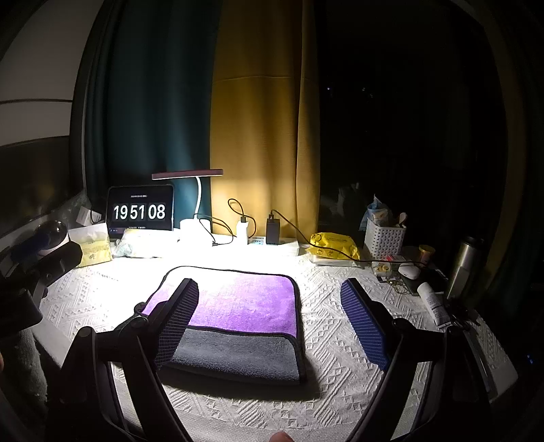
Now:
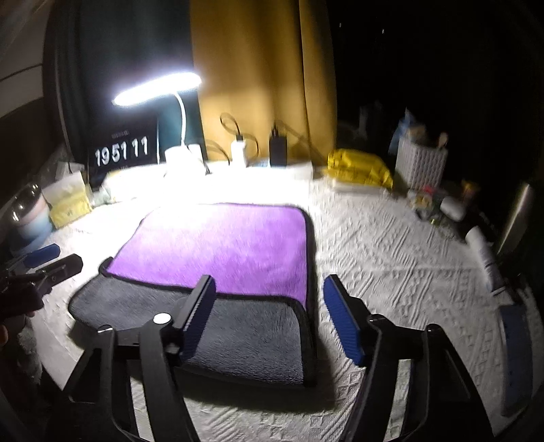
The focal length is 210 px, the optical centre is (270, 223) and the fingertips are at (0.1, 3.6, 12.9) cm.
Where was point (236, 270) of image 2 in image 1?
[248, 318]
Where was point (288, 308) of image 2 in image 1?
[286, 340]
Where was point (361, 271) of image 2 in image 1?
[333, 319]
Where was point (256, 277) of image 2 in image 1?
[262, 323]
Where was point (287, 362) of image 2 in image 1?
[288, 368]
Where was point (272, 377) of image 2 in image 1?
[280, 376]
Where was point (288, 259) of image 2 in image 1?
[283, 312]
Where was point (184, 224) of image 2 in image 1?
[202, 284]
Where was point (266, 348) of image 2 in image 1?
[274, 361]
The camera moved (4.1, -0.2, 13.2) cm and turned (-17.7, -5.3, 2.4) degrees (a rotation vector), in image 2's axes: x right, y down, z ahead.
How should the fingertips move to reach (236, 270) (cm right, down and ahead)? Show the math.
Same point in image 1: (248, 318)
Lens distortion: small
Without the rotation = (248, 318) rotated by (17.7, 5.3, -2.4) degrees = (271, 248)
Shift in x = 271 - 236 = 35 px
Pixels from centre = 271 - 270 = 1 px
Depth = (focal length · move right - pixels from centre · move ahead) / shift = (210 · 4.1 - 1 · 13.2) / 35 = (861 - 13.2) / 35 = 847.8 / 35 = 24.2 cm
Right of the camera = (x - centre x) · depth / focal length = (236 - 270) · 24.2 / 210 = -3.9 cm
Down from the camera = (y - centre y) · depth / focal length = (270 - 223) · 24.2 / 210 = 5.4 cm
Offset = (right, down, depth) - fingertips = (-3.9, 5.4, 24.2) - (0.1, 3.6, 12.9) = (-4.0, 1.8, 11.3) cm
Between the fingers? no
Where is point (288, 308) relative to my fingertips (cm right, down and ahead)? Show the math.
Same point in image 1: (286, 340)
Lens distortion: too large to triangulate
Estimated depth ≈ 19.6 cm
Right of the camera ≈ 1.8 cm
Down from the camera ≈ 8.4 cm
Offset = (right, down, depth) - fingertips = (1.8, 8.4, 19.6) - (0.1, 3.6, 12.9) = (1.7, 4.8, 6.7) cm
Between the fingers? no
